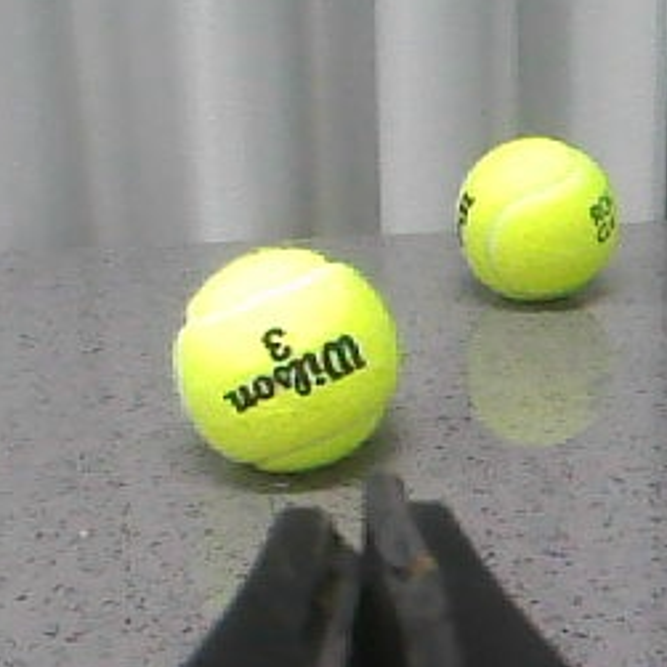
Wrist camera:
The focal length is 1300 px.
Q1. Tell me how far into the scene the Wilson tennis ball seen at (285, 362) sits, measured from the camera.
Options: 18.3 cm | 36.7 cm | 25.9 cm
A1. 36.7 cm

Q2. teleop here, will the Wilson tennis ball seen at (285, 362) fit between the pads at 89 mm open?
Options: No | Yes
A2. Yes

